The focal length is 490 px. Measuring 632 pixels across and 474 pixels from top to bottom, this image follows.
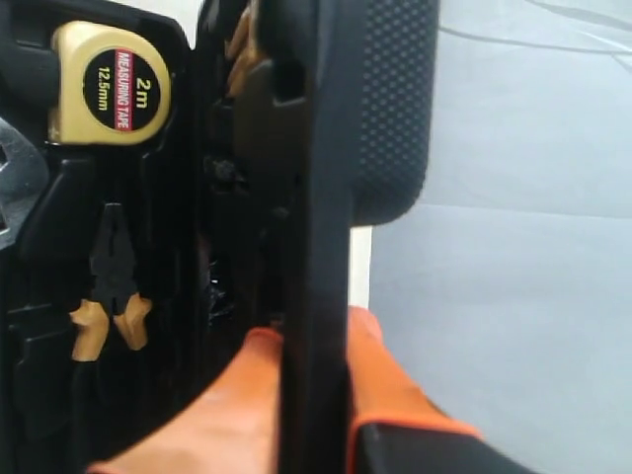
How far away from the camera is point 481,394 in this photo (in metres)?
0.523

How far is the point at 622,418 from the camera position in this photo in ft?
1.449

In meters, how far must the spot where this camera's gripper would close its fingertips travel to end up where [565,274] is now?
0.429

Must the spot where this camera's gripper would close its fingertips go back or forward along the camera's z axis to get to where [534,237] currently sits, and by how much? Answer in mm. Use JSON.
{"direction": "forward", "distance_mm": 371}

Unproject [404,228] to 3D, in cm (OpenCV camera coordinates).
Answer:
(10.7, 1.3, 58.0)

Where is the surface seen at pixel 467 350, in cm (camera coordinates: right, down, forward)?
(16.6, 14.4, 53.3)

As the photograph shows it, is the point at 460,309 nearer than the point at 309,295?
No

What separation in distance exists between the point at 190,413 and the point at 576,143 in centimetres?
48.7

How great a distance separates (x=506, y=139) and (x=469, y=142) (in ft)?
0.126

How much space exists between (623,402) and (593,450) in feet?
0.182

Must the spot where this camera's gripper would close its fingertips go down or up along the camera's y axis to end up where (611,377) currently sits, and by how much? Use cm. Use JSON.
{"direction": "down", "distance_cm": 11.4}

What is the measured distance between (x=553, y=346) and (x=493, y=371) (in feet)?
0.225

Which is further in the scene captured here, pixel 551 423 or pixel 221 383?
pixel 551 423

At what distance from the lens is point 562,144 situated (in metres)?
0.476

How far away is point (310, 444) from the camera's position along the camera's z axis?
86 mm

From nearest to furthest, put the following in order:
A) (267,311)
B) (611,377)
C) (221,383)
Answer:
(221,383), (267,311), (611,377)

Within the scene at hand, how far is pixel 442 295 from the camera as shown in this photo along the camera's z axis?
550mm

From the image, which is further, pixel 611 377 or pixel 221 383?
pixel 611 377

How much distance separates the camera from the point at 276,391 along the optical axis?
8.4 cm

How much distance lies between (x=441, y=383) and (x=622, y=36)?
39.2 centimetres

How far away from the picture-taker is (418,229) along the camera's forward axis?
0.568m

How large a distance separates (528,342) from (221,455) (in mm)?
496

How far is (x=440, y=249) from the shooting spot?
552 millimetres

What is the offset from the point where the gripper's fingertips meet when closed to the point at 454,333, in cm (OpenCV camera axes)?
(15.5, 9.6, 42.1)

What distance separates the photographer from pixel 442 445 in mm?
67

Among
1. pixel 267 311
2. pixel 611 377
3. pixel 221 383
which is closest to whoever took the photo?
pixel 221 383

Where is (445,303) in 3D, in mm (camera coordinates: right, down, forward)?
(147, 97, 548)
